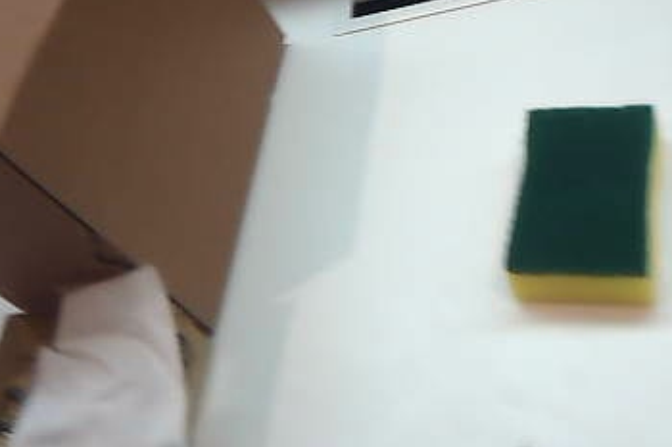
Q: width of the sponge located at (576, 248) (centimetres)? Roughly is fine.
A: About 7 cm.
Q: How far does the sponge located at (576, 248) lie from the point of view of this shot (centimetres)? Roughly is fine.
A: It's about 42 cm away.
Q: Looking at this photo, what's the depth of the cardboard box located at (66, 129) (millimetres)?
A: 403 mm, roughly.
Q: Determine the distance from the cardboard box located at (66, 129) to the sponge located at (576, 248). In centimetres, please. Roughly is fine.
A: Looks like 25 cm.
